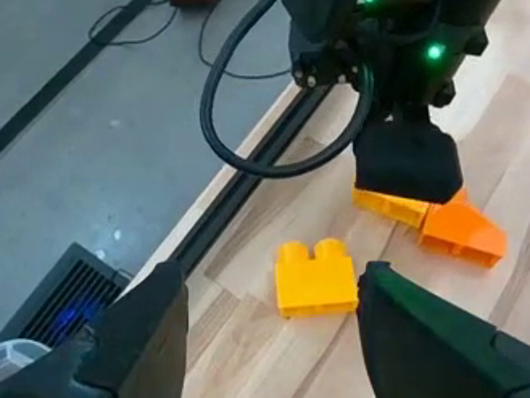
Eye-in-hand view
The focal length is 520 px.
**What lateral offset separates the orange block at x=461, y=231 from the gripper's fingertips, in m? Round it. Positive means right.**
0.18

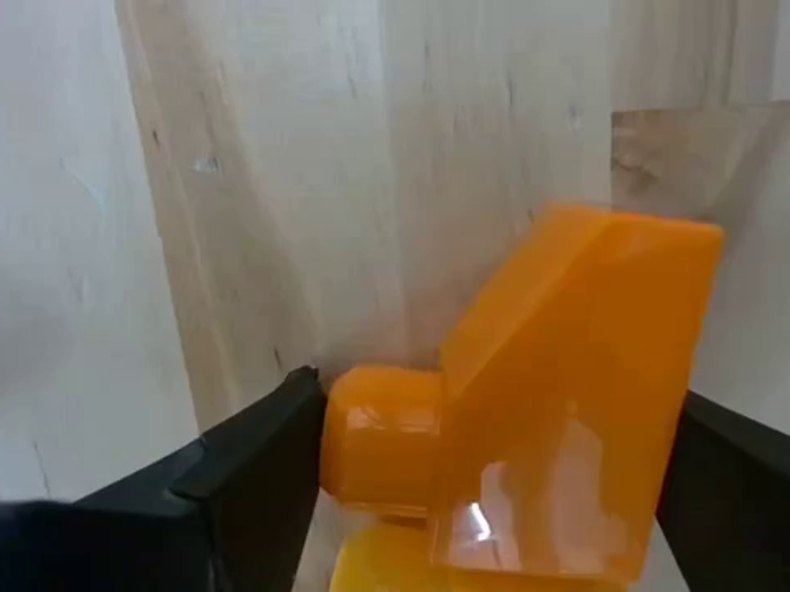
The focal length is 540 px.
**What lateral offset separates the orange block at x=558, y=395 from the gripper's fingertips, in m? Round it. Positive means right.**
0.01

